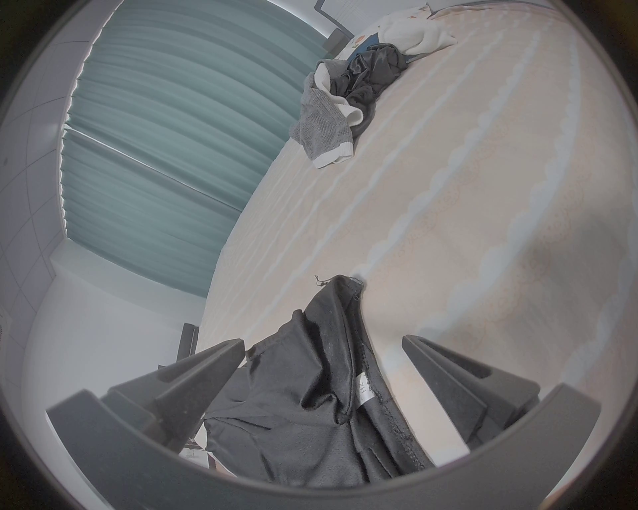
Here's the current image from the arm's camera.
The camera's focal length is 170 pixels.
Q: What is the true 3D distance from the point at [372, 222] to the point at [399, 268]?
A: 60 millimeters or so.
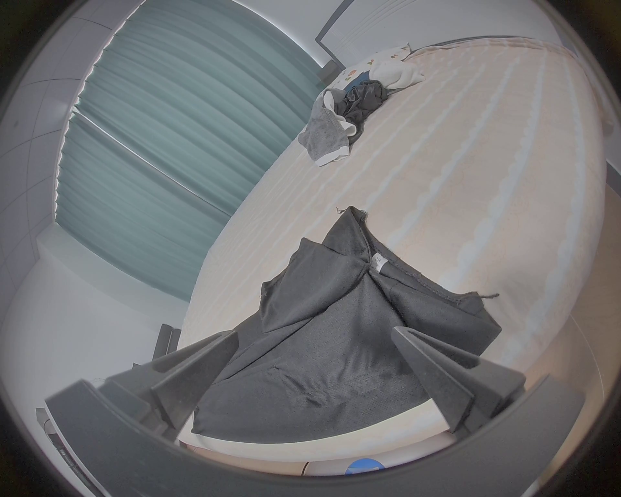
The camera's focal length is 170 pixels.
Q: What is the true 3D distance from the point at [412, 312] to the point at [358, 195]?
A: 201 millimeters or so.
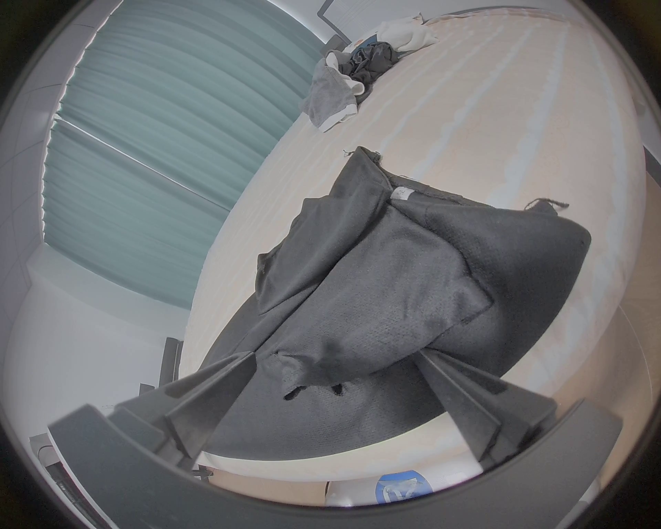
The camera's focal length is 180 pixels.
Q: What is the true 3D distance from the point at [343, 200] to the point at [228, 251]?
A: 558 millimeters or so.
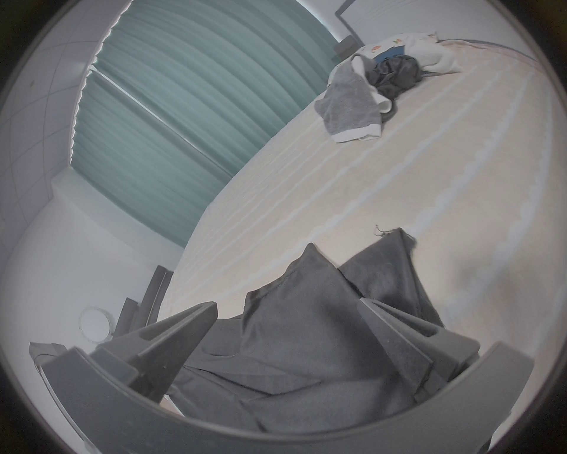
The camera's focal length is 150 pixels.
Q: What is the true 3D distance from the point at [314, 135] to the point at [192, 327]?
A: 526 millimeters or so.
